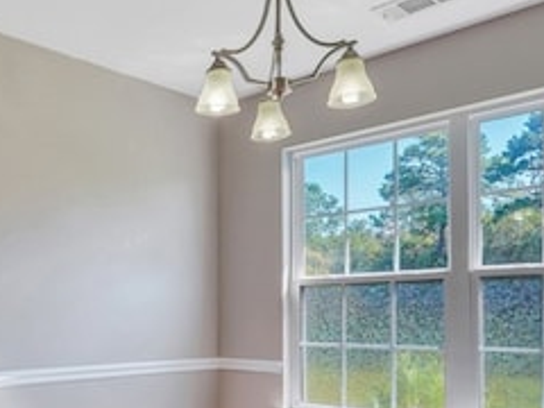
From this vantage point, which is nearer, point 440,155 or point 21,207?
point 21,207

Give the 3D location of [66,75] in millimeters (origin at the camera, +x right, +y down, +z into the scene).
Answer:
(-1097, -688, 3441)

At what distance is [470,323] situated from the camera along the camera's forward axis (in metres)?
3.44

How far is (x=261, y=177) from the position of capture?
4202 millimetres

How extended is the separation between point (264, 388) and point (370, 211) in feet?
3.97

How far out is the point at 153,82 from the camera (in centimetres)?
399

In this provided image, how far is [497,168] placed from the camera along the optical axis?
139 inches

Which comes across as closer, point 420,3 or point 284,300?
point 420,3

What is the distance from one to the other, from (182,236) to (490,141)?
169 centimetres

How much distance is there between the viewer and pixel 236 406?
13.4ft

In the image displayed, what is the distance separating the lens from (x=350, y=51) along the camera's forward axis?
7.02ft

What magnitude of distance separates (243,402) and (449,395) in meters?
1.23

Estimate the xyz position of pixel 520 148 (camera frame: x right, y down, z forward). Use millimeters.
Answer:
(1077, -218, 3497)

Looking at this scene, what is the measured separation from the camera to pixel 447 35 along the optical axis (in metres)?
3.66

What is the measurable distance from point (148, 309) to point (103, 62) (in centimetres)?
142

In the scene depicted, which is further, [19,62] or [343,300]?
[343,300]

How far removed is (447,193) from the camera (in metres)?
3.64

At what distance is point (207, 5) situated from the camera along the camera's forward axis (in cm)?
308

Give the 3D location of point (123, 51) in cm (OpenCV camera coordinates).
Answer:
(-80, -80, 350)

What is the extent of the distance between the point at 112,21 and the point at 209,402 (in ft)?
7.77

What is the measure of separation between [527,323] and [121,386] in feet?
6.60
